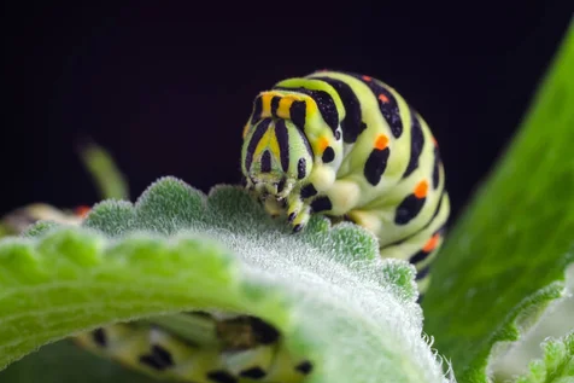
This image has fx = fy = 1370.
Let me know the depth of the swallowtail caterpillar at (x=296, y=184). Answer in cm. A rough figure will do. Answer: around 7 cm
